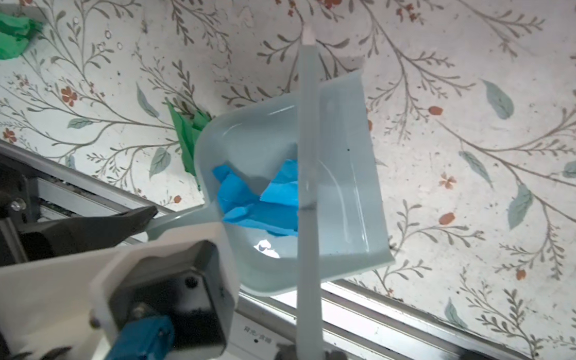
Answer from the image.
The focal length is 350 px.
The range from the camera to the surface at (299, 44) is 22.5 centimetres.
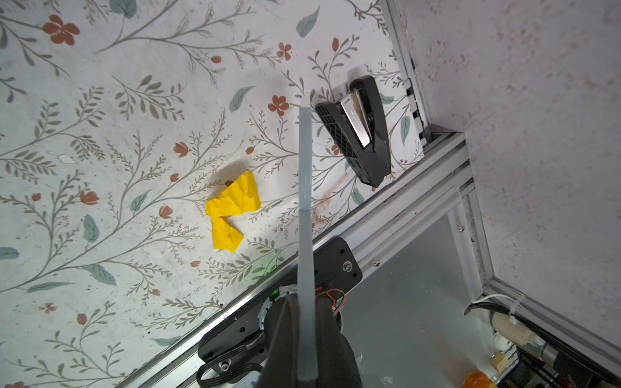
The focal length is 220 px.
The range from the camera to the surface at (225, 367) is 25.0 centimetres.
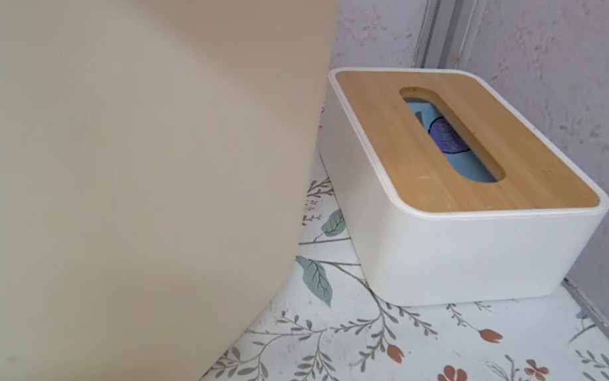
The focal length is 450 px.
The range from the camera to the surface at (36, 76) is 8.7 centimetres.
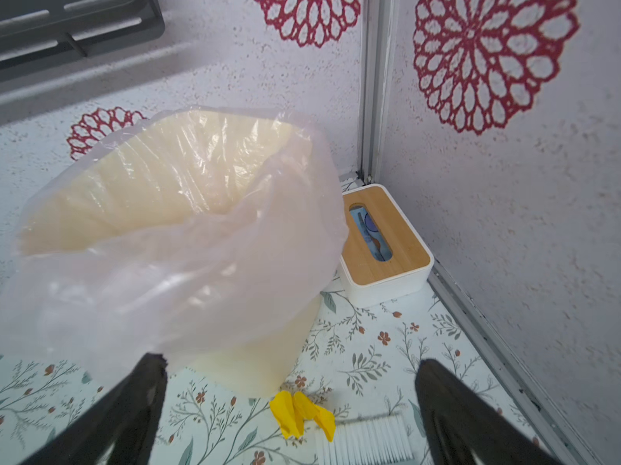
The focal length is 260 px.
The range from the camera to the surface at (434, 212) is 46.9 centimetres.
